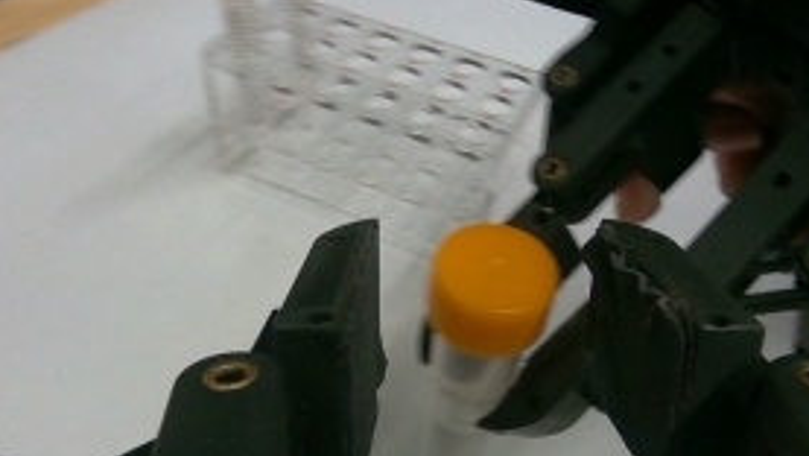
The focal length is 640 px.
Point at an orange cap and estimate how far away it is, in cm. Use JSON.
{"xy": [495, 267], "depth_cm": 10.5}
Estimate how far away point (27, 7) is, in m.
0.488
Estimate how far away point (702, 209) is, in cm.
36.0
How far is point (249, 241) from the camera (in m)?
0.317
